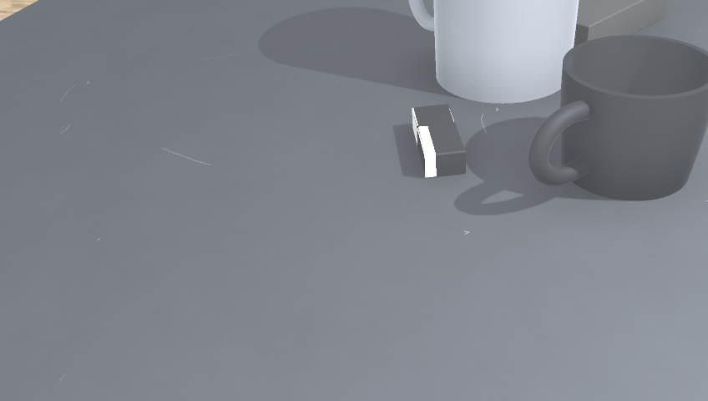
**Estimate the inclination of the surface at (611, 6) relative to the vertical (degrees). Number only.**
90

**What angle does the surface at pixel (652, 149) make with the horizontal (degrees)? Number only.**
86

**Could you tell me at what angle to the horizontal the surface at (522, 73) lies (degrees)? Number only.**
89

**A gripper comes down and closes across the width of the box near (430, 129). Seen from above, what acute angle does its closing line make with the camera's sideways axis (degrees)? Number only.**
1

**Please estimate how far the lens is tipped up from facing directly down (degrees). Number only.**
55

